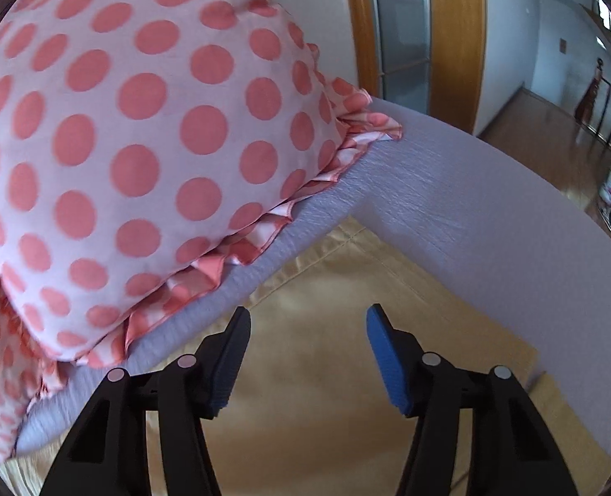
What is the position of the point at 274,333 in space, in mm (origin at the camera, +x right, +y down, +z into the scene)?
(-19, 52, 148)

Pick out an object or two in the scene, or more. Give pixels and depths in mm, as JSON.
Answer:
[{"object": "lavender bed sheet", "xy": [475, 209], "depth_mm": 179}, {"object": "leg cuffs", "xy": [350, 267], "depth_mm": 164}]

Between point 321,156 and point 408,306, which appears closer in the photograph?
point 408,306

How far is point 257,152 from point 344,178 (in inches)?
3.86

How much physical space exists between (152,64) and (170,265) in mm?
126

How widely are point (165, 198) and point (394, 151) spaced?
215mm

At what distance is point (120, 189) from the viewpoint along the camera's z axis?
108 millimetres

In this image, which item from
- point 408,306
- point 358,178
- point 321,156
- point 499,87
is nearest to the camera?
point 408,306

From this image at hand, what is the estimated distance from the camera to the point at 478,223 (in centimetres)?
17.1

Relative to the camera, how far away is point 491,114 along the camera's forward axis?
1.295 meters

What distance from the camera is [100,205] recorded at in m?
0.104

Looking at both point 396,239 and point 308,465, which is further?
point 396,239

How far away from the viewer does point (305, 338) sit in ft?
0.466

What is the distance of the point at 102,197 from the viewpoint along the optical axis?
0.103 m

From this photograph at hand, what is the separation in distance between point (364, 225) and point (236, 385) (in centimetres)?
14.2

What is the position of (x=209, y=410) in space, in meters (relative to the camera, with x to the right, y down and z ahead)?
(-0.030, 0.050, 0.063)

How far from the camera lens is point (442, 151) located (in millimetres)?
229

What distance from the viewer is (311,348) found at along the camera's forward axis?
139 mm
